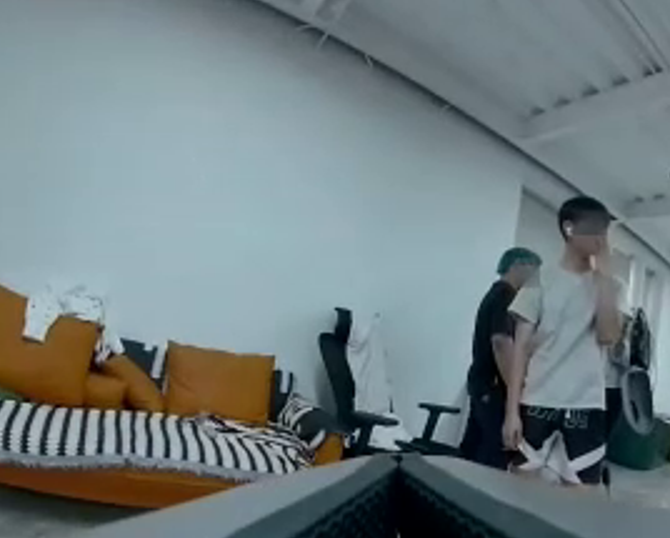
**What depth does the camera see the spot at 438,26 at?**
210.6cm

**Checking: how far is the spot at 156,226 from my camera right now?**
186.8cm

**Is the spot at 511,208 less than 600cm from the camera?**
yes

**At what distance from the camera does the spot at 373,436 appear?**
180.2cm

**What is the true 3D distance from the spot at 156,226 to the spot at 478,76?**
234.1cm

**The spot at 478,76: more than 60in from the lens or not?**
yes

